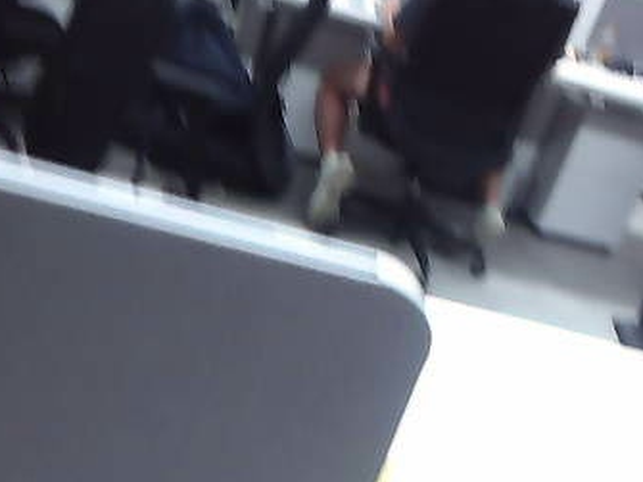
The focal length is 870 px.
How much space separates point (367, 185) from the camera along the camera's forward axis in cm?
353.8

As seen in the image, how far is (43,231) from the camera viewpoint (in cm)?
34.2

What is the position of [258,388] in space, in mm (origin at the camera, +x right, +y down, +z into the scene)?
(-28, 65, 378)

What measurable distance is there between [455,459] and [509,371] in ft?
0.76

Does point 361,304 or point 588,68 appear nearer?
point 361,304

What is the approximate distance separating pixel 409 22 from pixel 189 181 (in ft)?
3.09

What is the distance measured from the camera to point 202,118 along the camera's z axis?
255.3 cm

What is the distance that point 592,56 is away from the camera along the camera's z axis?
389.2cm

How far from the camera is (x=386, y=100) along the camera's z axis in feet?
10.14

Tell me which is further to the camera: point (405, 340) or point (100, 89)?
point (100, 89)

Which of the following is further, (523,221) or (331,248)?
(523,221)

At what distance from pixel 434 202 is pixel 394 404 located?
10.395 ft

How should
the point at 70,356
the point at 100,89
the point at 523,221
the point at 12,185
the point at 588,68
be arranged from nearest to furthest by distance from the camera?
1. the point at 12,185
2. the point at 70,356
3. the point at 100,89
4. the point at 588,68
5. the point at 523,221

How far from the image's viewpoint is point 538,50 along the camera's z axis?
294.0 cm

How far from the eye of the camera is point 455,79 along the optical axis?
2979 millimetres

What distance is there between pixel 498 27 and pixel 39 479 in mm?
2727

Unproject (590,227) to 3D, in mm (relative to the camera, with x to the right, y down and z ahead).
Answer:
(1222, -60, 4026)

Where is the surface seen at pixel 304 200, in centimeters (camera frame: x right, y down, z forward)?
(-6.8, -15.8, 343.0)

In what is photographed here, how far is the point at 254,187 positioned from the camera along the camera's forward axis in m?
2.67

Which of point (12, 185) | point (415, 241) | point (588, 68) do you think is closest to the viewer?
point (12, 185)

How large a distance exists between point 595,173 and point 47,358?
12.510 ft

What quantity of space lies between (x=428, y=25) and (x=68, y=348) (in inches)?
105.34

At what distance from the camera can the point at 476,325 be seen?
1.17 m
